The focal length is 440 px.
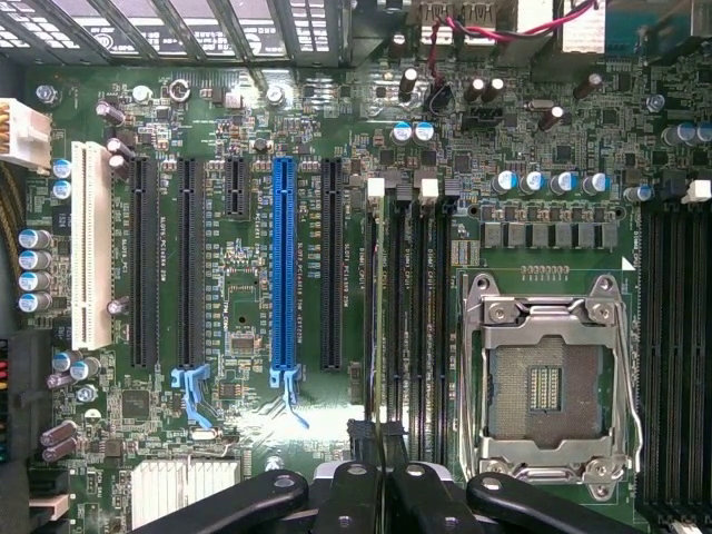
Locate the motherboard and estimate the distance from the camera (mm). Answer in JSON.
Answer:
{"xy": [245, 267], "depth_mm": 194}

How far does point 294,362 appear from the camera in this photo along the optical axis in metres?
0.19

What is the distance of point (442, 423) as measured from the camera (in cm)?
19.5

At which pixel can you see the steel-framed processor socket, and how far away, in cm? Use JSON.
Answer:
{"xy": [545, 377], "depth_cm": 19.4}

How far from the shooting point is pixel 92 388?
0.630 ft

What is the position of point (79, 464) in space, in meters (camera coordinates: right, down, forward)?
(-0.123, 0.086, 0.193)

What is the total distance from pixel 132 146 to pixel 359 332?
0.13 meters

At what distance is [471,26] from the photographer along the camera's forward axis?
0.589 ft

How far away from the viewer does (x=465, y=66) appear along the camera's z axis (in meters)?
0.19

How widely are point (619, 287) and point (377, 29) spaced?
0.16 m

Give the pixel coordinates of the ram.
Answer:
(378,323)

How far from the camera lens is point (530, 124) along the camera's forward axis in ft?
0.64

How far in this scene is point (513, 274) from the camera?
0.20 meters

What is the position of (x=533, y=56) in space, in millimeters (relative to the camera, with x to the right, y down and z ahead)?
(76, -92, 184)

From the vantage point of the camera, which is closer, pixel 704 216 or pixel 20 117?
pixel 20 117

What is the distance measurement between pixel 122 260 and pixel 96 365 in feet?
0.16

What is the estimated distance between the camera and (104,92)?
192 mm
